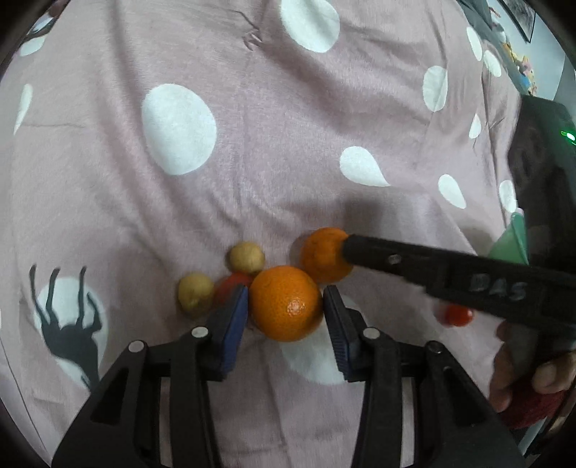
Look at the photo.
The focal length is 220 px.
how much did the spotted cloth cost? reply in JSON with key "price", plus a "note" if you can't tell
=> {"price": null, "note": "can't tell the price from the photo"}
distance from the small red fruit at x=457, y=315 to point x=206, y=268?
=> 21.3 cm
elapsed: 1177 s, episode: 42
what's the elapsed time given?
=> The elapsed time is 1177 s.
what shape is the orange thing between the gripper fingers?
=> round, like a ball
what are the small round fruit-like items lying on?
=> a polka-dot cloth
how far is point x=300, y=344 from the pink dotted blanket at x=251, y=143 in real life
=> 15.6 cm
